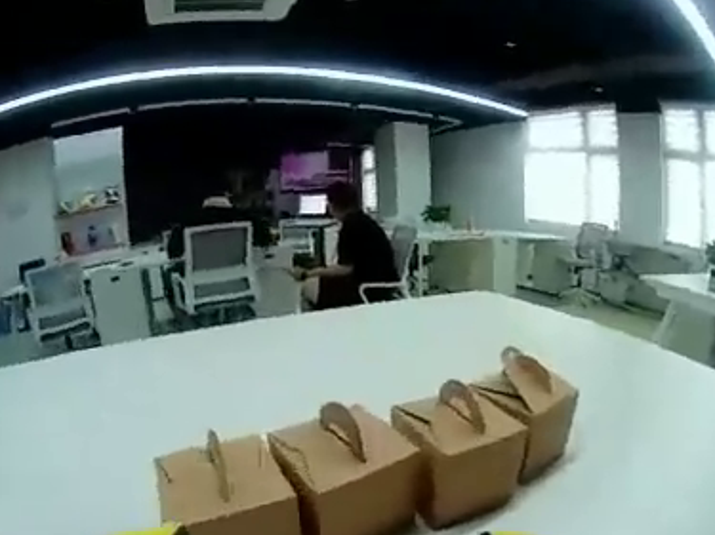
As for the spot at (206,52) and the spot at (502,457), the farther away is the spot at (206,52).
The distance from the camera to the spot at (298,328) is 92 centimetres.
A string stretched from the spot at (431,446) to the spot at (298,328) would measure 64 centimetres.
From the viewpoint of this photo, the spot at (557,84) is 407 centimetres away.
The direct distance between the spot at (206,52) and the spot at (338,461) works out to 392 centimetres.
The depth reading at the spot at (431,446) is 30 centimetres.
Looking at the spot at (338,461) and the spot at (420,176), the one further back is the spot at (420,176).
